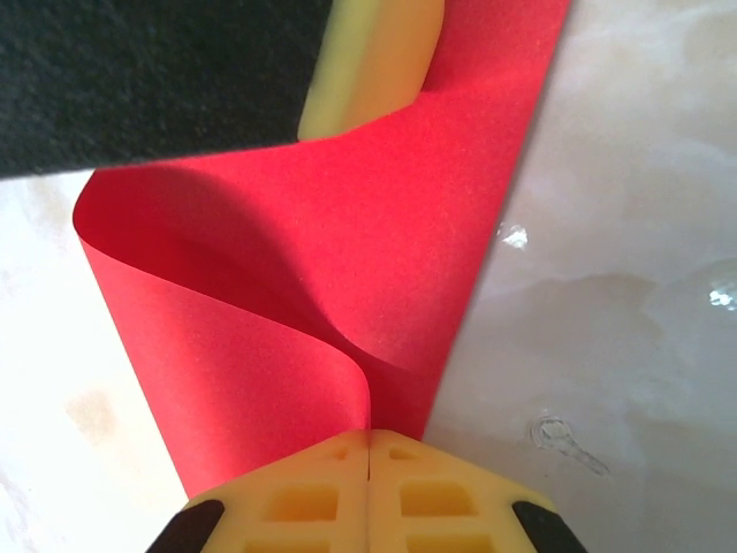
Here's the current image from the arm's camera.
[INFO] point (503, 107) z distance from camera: 7.6 centimetres
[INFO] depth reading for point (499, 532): 5.6 centimetres
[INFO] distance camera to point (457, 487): 6.9 centimetres
